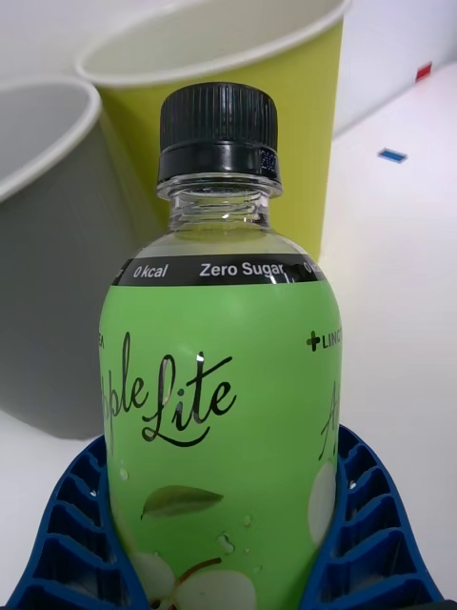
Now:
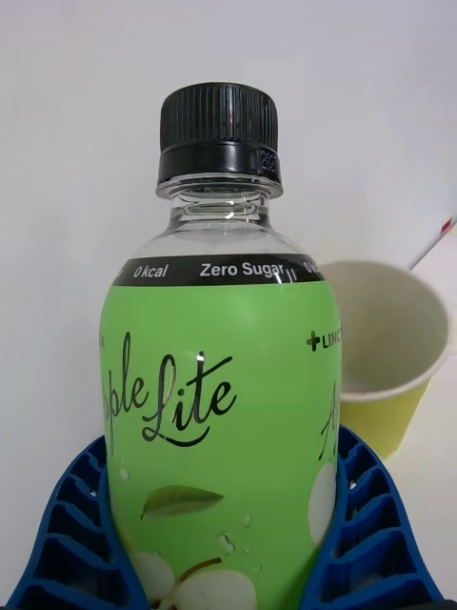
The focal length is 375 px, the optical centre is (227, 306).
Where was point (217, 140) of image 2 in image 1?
moved
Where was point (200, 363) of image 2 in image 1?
moved
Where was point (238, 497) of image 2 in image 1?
moved
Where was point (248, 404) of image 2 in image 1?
moved
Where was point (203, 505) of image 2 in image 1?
moved
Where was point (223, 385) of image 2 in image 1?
moved
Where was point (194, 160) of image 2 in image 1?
moved
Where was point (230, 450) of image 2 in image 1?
moved
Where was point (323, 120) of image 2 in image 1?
out of view
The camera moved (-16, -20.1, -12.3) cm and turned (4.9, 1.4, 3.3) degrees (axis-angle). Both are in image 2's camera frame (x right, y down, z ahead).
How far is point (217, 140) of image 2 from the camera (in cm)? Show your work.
Same point in image 1: it moved, so can't triangulate
Depth by eye ≈ 8.7 cm
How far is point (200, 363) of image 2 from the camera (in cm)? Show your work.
Same point in image 1: it moved, so can't triangulate
Depth by eye ≈ 7.5 cm
